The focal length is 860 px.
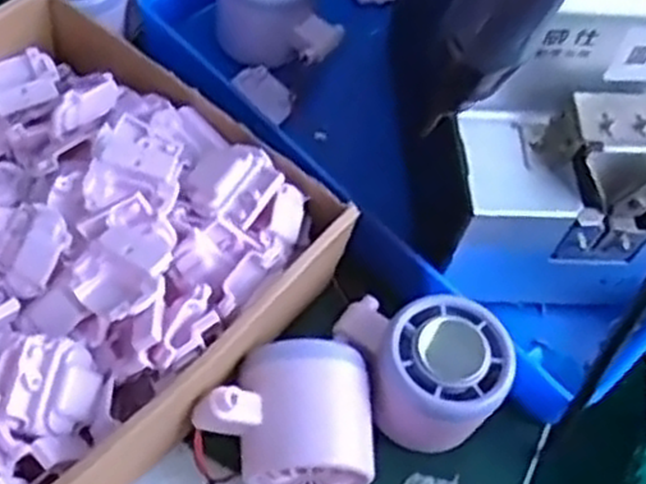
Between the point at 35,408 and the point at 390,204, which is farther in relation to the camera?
the point at 390,204

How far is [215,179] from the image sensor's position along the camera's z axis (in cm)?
37.5

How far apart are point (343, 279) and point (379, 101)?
137 millimetres

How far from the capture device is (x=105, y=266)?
340 mm

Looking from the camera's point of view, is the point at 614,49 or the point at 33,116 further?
the point at 33,116

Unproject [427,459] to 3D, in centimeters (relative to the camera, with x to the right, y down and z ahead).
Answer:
(4.7, 9.9, 39.6)

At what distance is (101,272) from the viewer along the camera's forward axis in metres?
0.339

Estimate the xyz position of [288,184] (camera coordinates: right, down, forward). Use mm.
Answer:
(-16, -26, 390)

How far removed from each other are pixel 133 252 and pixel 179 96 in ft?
0.351

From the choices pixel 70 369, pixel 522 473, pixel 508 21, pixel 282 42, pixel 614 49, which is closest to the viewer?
pixel 508 21

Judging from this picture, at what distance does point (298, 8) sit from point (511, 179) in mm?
169

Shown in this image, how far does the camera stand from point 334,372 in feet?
1.165

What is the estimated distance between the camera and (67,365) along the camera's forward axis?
1.077 ft

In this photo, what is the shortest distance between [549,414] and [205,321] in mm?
173

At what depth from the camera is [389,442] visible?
1.299 ft

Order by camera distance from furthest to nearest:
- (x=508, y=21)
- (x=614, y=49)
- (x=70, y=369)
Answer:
(x=614, y=49), (x=70, y=369), (x=508, y=21)

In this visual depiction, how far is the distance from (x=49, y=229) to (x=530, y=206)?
202 mm

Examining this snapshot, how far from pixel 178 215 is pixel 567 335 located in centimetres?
20.1

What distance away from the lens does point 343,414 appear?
35.3 centimetres

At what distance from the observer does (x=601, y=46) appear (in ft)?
1.203

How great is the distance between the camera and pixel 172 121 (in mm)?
401

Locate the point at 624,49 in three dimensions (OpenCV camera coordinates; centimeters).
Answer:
(12.3, -7.9, 37.0)

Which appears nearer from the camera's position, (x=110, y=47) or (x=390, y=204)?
(x=110, y=47)
